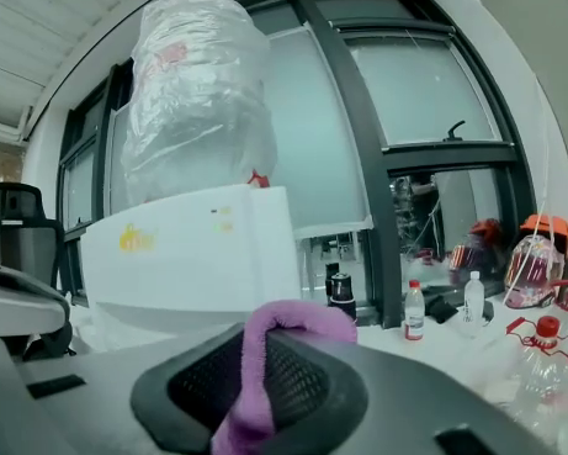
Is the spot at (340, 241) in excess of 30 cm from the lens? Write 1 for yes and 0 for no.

1

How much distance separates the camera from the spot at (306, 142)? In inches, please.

31.7 in

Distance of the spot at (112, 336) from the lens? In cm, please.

17.4 cm

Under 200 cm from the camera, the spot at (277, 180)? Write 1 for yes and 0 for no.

1

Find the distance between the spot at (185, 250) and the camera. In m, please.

0.141 m

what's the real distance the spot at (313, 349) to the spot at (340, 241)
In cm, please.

79.3 cm

